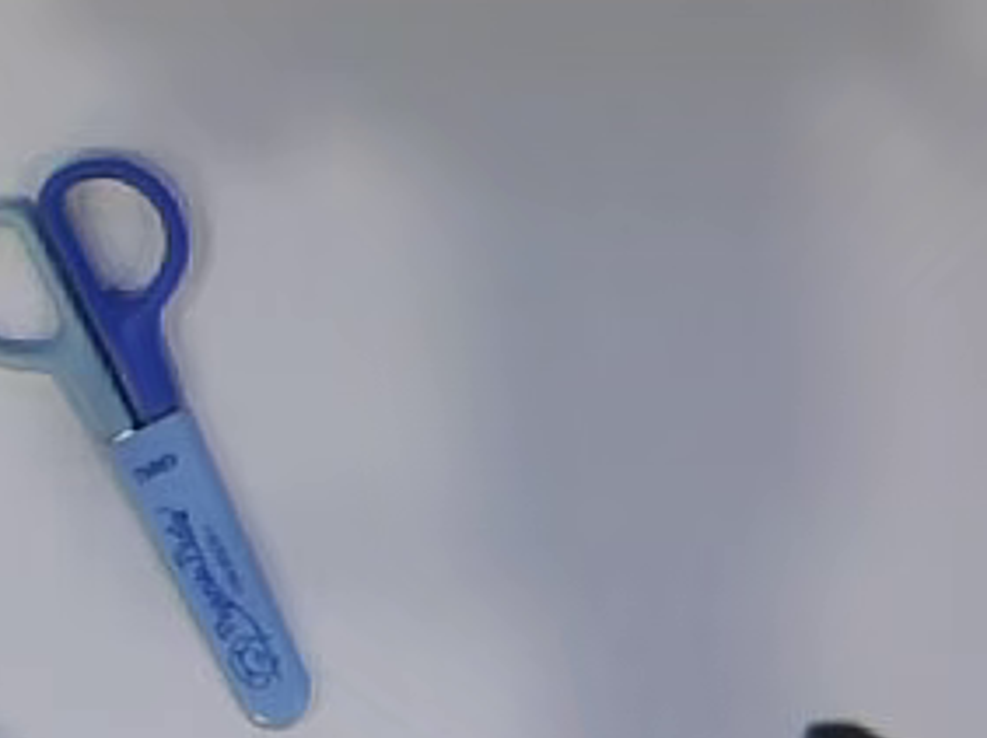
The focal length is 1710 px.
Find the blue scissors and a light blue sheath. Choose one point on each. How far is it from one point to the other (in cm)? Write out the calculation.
Blue scissors: at (103, 348), depth ≈ 35.1 cm
Light blue sheath: at (166, 466), depth ≈ 35.0 cm
Gap across the image ≈ 2.8 cm
Depth gap = 35.1 - 35.0 = 0.1 cm
Straight-line distance = sqrt(gap across the image^2 + depth gap^2) = sqrt(2.8^2 + 0.1^2) = 2.8 cm
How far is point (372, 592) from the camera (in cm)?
35.6
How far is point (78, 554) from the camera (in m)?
0.359
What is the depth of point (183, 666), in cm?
35.9
